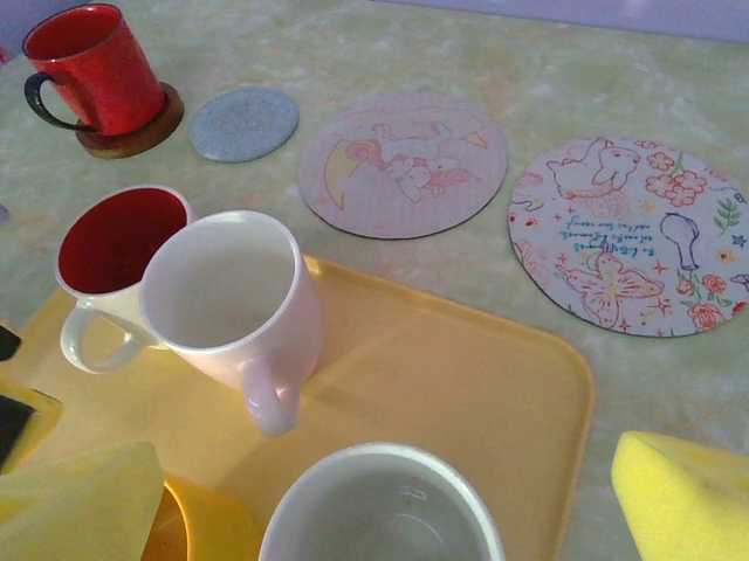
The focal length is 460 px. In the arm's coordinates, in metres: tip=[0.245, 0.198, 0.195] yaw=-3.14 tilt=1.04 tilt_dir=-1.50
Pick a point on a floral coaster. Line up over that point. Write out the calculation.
Floral coaster: at (632, 234)
Spot straight below the gripper: (428, 539)
Gap right in the picture ≈ 0.161 m
Gap up in the picture ≈ 0.189 m
Picture right, in the arm's axes = (cos(yaw), sin(yaw)) = (cos(-3.14), sin(-3.14)) = (-1.000, -0.002)
Picture up, in the arm's axes = (-sin(yaw), cos(yaw)) = (0.002, -1.000)
Move = gap right * picture right + gap up * picture up = 0.161 * (-1.000, -0.002) + 0.189 * (0.002, -1.000) = (-0.161, -0.189) m
New position = tip + move = (0.245, 0.198) + (-0.161, -0.189) = (0.084, 0.009) m
Length of the move = sqrt((-0.161)^2 + (-0.189)^2) = 0.248 m
Lined up before the move (within 0.02 m)? 0.248 >= 0.02, so no
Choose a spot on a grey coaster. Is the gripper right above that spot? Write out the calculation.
Grey coaster: at (242, 123)
Spot straight below the gripper: (428, 539)
Gap right in the picture ≈ -0.153 m
Gap up in the picture ≈ 0.356 m
Picture right, in the arm's axes = (cos(yaw), sin(yaw)) = (cos(-3.14), sin(-3.14)) = (-1.000, -0.002)
Picture up, in the arm's axes = (-sin(yaw), cos(yaw)) = (0.002, -1.000)
Move = gap right * picture right + gap up * picture up = -0.153 * (-1.000, -0.002) + 0.356 * (0.002, -1.000) = (0.154, -0.356) m
New position = tip + move = (0.245, 0.198) + (0.154, -0.356) = (0.399, -0.158) m
Length of the move = sqrt(0.154^2 + (-0.356)^2) = 0.388 m
Lined up (within 0.02 m)? 0.388 >= 0.02, so no
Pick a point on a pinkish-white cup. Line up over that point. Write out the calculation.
Pinkish-white cup: at (234, 304)
Spot straight below the gripper: (428, 539)
Gap right in the picture ≈ -0.111 m
Gap up in the picture ≈ 0.129 m
Picture right, in the arm's axes = (cos(yaw), sin(yaw)) = (cos(-3.14), sin(-3.14)) = (-1.000, -0.002)
Picture up, in the arm's axes = (-sin(yaw), cos(yaw)) = (0.002, -1.000)
Move = gap right * picture right + gap up * picture up = -0.111 * (-1.000, -0.002) + 0.129 * (0.002, -1.000) = (0.111, -0.129) m
New position = tip + move = (0.245, 0.198) + (0.111, -0.129) = (0.356, 0.069) m
Length of the move = sqrt(0.111^2 + (-0.129)^2) = 0.170 m
Lined up before the move (within 0.02 m)? 0.170 >= 0.02, so no
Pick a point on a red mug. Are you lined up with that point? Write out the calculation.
Red mug: at (88, 68)
Spot straight below the gripper: (428, 539)
Gap right in the picture ≈ -0.258 m
Gap up in the picture ≈ 0.346 m
Picture right, in the arm's axes = (cos(yaw), sin(yaw)) = (cos(-3.14), sin(-3.14)) = (-1.000, -0.002)
Picture up, in the arm's axes = (-sin(yaw), cos(yaw)) = (0.002, -1.000)
Move = gap right * picture right + gap up * picture up = -0.258 * (-1.000, -0.002) + 0.346 * (0.002, -1.000) = (0.259, -0.345) m
New position = tip + move = (0.245, 0.198) + (0.259, -0.345) = (0.504, -0.147) m
Length of the move = sqrt(0.259^2 + (-0.345)^2) = 0.431 m
Lined up (within 0.02 m)? 0.431 >= 0.02, so no
